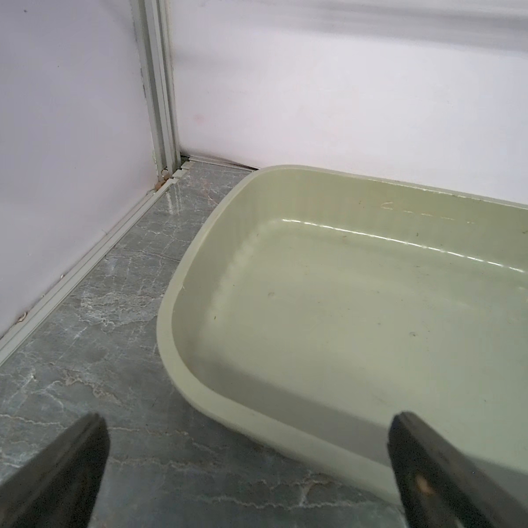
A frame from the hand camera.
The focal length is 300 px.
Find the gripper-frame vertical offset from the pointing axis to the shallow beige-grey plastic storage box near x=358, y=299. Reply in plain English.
Move the gripper 64 mm down.

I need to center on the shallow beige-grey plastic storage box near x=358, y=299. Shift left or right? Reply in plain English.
Right.

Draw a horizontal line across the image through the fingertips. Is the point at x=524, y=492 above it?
No.

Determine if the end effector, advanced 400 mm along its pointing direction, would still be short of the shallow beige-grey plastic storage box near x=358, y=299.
no

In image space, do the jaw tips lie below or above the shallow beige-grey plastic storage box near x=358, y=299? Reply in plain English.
In the 2D image, the jaw tips are below the shallow beige-grey plastic storage box near x=358, y=299.

